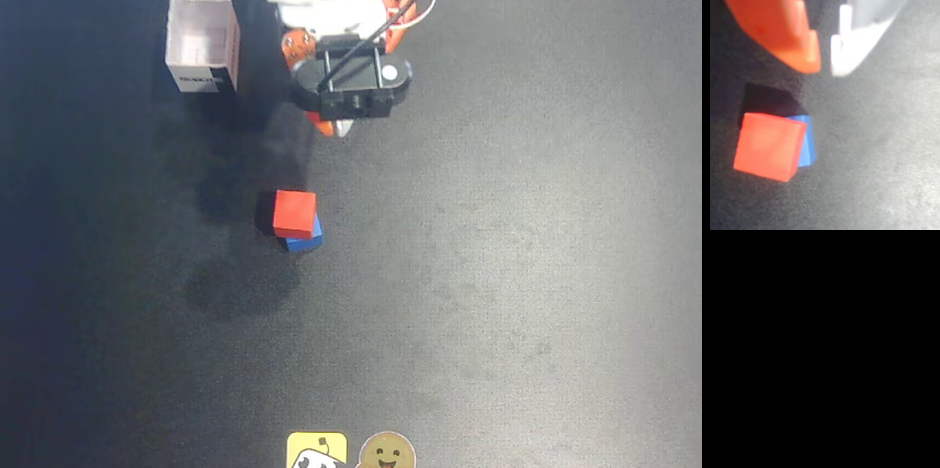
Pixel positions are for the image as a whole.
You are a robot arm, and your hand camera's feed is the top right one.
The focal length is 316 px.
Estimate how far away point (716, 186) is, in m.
0.23
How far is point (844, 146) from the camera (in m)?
0.22
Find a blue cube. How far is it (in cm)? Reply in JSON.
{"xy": [807, 142], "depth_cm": 20.0}
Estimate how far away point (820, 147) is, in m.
0.23
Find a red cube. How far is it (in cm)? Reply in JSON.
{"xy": [768, 145], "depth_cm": 16.8}
